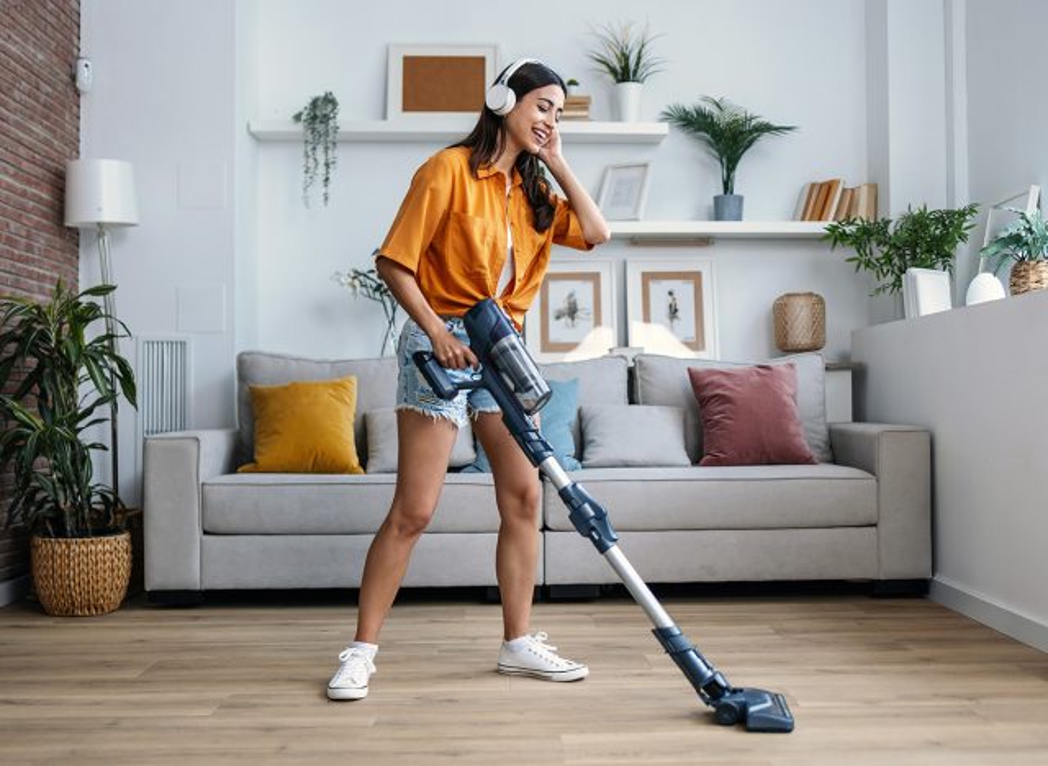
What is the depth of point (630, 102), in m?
4.46
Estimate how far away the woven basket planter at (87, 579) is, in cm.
334.8
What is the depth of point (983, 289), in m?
3.48
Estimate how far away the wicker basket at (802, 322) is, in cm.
445.3
